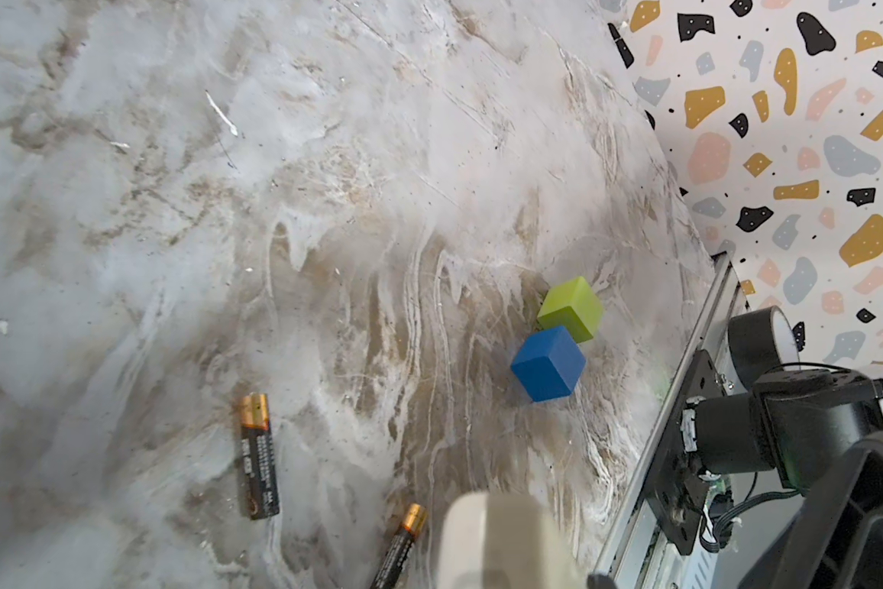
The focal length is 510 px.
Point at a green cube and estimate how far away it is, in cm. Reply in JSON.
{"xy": [571, 310], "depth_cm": 33.6}
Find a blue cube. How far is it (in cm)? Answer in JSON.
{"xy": [548, 364], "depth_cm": 30.5}
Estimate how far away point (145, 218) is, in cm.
19.0
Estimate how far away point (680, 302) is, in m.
0.542
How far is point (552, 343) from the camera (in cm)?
30.8
